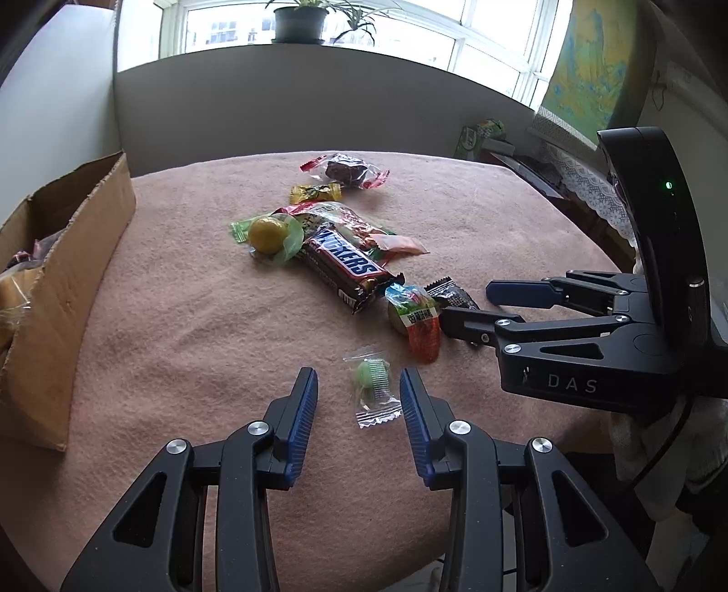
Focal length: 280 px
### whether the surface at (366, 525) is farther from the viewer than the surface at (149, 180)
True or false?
False

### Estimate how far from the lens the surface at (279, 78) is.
Close to 537 millimetres.

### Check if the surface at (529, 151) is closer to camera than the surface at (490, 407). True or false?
False

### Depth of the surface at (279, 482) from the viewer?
Estimated at 63 millimetres.

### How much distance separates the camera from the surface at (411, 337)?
145 millimetres or so.

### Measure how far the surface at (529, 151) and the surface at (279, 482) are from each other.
Just about 1475 millimetres.

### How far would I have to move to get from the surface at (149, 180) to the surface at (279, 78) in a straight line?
roughly 520 millimetres

